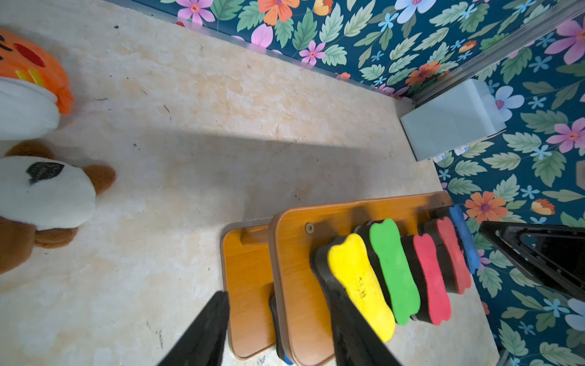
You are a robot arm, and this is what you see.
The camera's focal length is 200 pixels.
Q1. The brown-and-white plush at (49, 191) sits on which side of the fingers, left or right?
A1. Left, I think.

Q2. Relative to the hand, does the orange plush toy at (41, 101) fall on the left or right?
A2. Left, no doubt.

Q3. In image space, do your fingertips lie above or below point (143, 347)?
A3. In the camera image, the fingertips are above point (143, 347).

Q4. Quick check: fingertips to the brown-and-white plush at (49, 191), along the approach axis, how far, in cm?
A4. About 8.5 cm along the axis.

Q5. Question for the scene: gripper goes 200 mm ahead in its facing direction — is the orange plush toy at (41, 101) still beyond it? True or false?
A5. False.

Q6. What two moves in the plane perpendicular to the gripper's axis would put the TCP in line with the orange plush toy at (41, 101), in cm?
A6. Shift 20.1 cm left and 7.0 cm up.

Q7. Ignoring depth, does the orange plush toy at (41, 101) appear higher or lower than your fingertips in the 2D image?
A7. In the 2D image, the orange plush toy at (41, 101) appears higher than the fingertips.

